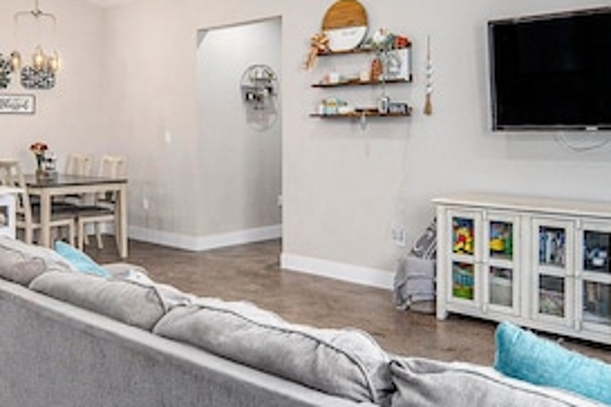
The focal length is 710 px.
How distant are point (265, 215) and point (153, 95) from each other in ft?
5.84

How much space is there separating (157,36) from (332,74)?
96.0 inches

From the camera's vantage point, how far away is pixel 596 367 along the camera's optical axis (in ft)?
4.59

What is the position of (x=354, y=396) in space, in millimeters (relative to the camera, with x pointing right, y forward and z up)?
(81, 1338, -336)

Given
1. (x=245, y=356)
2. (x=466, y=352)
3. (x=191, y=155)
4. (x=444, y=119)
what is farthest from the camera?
(x=191, y=155)

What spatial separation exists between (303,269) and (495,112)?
2199 mm

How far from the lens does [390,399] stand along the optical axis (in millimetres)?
1346

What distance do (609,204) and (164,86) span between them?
4.45 metres

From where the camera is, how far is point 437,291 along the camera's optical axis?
483 cm

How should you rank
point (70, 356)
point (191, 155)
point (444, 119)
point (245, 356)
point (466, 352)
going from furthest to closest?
point (191, 155)
point (444, 119)
point (466, 352)
point (70, 356)
point (245, 356)

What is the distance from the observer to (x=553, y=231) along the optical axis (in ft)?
14.3

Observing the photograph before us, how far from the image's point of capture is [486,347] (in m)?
4.27

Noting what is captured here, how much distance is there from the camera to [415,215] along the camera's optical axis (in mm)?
5364

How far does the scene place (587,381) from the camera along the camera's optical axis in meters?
1.36

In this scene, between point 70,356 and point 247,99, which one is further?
point 247,99

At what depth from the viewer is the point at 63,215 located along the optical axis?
20.1 ft

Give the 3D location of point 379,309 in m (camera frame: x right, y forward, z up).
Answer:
(0.47, 5.02, -0.69)

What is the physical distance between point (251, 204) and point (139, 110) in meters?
1.59

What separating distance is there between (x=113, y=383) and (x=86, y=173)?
6.41m

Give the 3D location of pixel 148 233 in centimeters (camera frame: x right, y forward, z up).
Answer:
(-170, 764, -31)

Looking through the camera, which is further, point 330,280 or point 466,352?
point 330,280

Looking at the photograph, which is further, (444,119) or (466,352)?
(444,119)

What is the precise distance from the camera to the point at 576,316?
4.31 m
